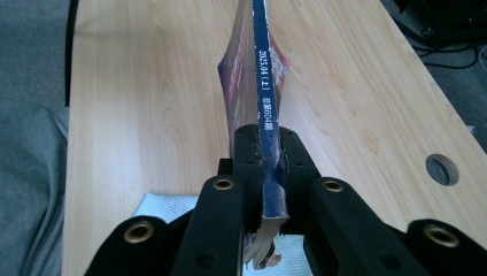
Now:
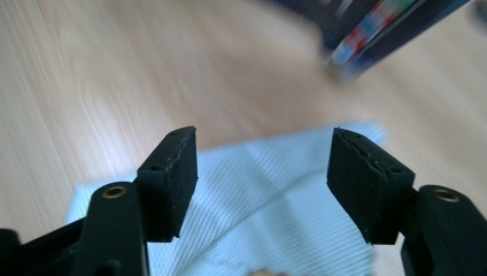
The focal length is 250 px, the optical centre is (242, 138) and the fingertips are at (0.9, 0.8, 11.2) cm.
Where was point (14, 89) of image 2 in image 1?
[128, 126]
